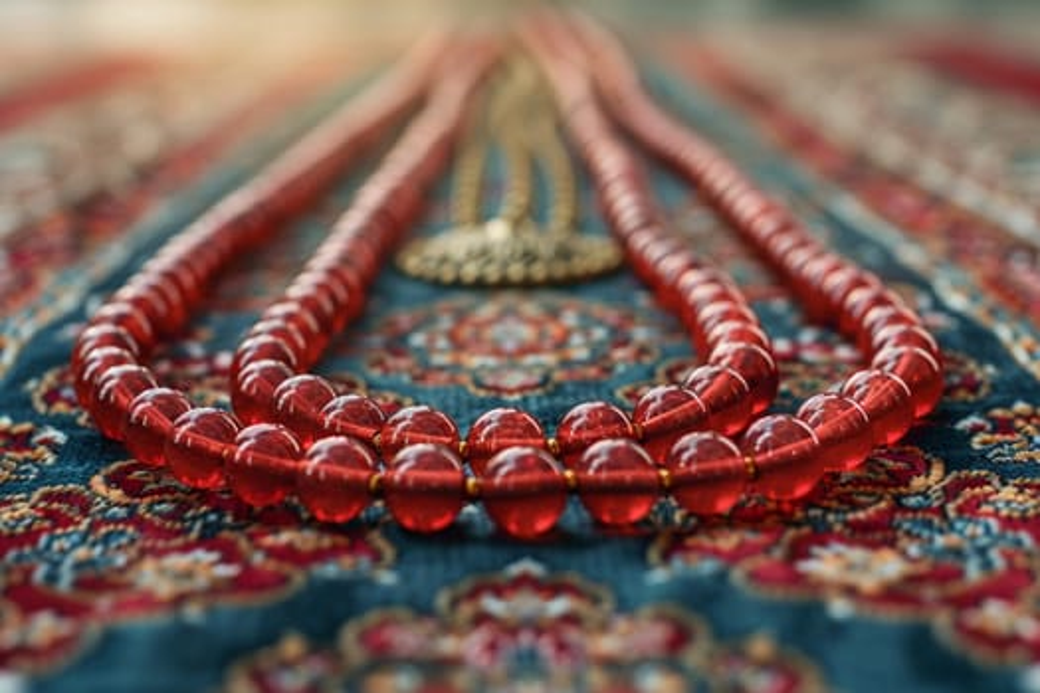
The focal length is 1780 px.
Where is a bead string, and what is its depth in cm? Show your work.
Location: (520, 440)
Edge pixels: (80, 393), (918, 321)
Span in pixels = sqrt((918 - 80)^2 + (393 - 321)^2) = 841 px
True span: about 10.3 cm
Depth = focal length * true span / span in pixels = 1780 * 10.3 / 841 = 21.8 cm
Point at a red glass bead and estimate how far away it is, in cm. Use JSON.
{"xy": [424, 488], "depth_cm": 19.5}
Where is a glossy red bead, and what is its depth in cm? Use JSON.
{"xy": [523, 492], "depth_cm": 19.4}
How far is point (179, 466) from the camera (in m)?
0.21
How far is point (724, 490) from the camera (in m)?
0.20
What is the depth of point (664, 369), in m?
0.26
